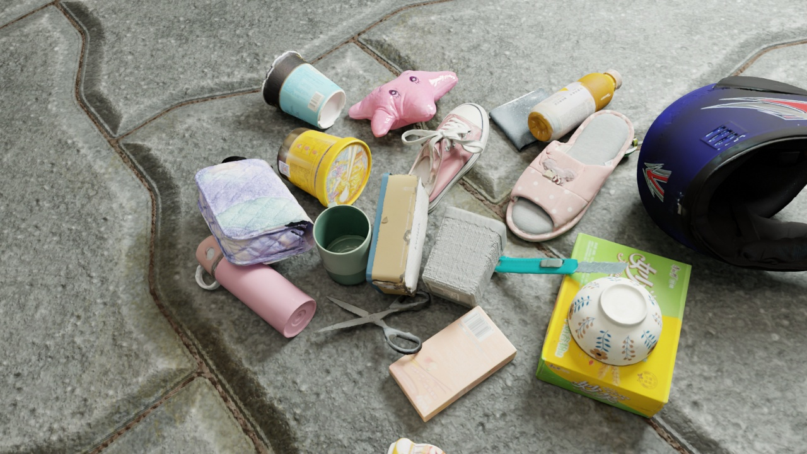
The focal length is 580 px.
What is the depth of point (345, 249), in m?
0.82
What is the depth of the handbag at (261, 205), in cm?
87.8
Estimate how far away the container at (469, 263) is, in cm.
83.0
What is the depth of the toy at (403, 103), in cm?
101.5
